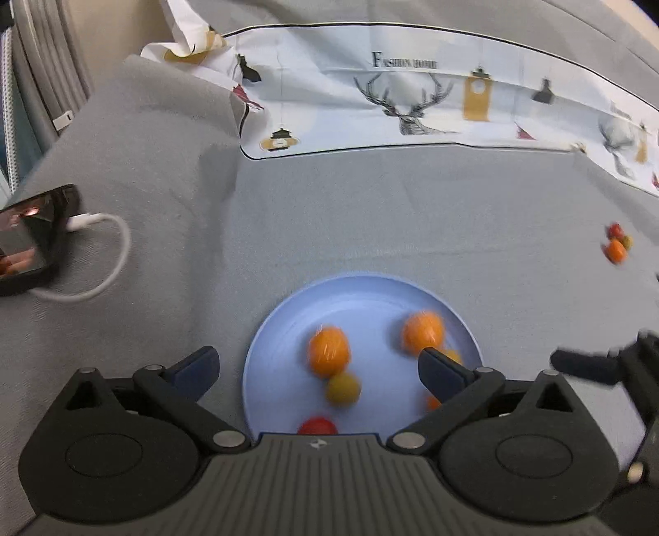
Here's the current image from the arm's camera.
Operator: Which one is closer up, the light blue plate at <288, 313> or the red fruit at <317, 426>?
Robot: the red fruit
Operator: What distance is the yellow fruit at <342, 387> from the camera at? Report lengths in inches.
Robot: ~8.8 in
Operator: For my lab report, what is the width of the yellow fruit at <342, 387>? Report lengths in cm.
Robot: ~2.9 cm
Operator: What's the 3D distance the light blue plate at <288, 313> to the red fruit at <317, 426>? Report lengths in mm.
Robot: ~101 mm
